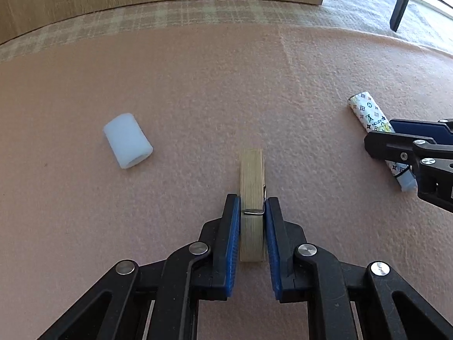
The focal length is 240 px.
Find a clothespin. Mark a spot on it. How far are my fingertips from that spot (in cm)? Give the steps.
Where the fingertips would meet: at (252, 202), depth ~ 13.1 cm
Clothespin: at (252, 185), depth ~ 12.2 cm
Ahead = object depth - fingertip depth = 12.2 - 13.1 = -0.9 cm
Right of the fingertips ~ 0.0 cm
Down from the fingertips ~ -1.1 cm
Straight-line distance = sqrt(ahead**2 + right**2 + down**2) = sqrt((-0.9)**2 + 0.0**2 + (-1.1)**2) = 1.4 cm
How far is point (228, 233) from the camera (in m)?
0.088
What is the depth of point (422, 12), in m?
0.347
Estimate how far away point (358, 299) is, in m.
0.061
